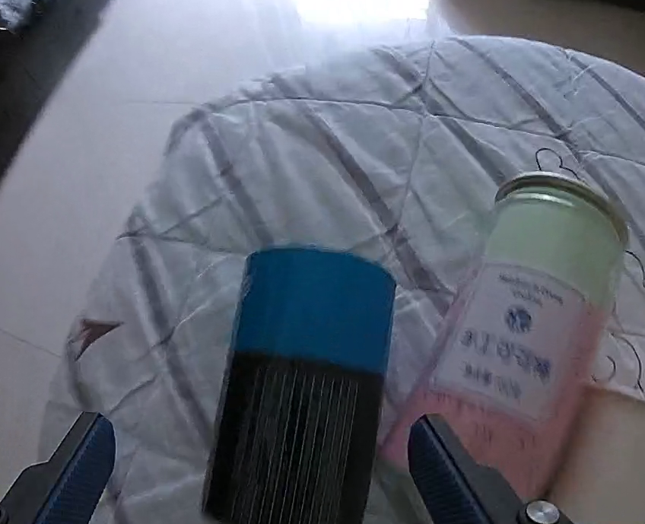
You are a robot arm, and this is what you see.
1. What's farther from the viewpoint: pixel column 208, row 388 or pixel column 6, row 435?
pixel column 6, row 435
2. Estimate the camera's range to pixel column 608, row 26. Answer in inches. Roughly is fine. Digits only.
48
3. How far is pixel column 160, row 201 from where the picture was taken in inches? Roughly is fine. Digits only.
10
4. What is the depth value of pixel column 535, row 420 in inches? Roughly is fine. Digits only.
5
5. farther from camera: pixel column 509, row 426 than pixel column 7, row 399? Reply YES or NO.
NO
